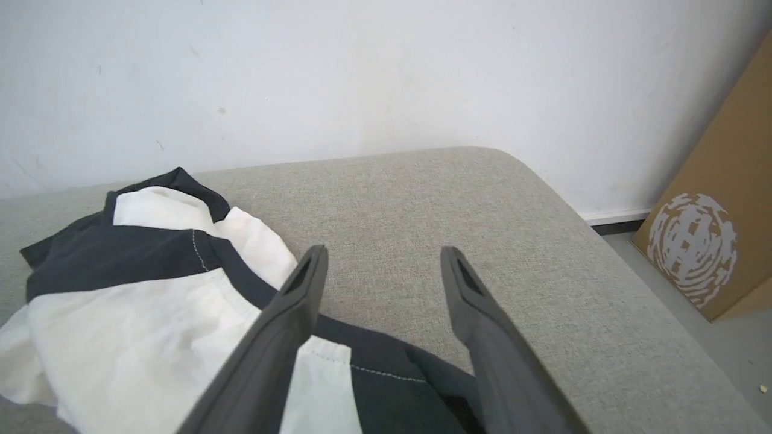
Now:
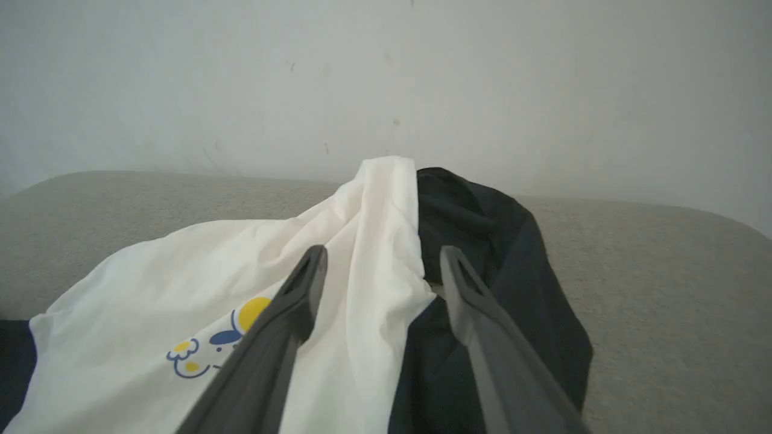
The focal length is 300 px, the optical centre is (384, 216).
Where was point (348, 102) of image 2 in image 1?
[167, 97]
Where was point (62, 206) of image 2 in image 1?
out of view
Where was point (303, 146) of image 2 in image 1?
[134, 147]
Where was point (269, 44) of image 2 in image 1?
[67, 49]
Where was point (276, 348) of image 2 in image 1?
on the gripper
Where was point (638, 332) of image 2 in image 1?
[382, 230]
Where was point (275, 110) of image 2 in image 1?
[91, 115]
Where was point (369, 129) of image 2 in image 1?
[196, 120]
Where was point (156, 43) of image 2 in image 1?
out of view
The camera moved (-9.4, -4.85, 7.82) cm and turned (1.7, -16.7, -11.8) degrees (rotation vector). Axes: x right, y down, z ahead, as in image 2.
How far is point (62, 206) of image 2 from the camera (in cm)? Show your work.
In image 1: out of view, so can't triangulate
Depth ≈ 38.0 cm
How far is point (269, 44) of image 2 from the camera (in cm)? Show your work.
In image 1: (67, 49)
Lens distortion: too large to triangulate
Depth ≈ 42.1 cm
